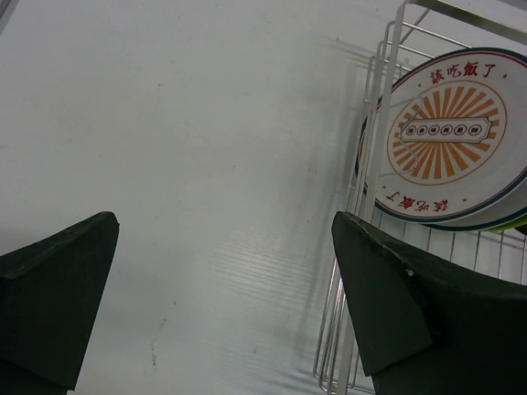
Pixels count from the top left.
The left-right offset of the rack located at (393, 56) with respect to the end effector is 15.7 cm to the right.
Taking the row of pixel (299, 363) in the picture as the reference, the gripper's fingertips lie above it.
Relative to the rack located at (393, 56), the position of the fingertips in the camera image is lower.
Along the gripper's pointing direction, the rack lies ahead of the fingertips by 22.7 cm.
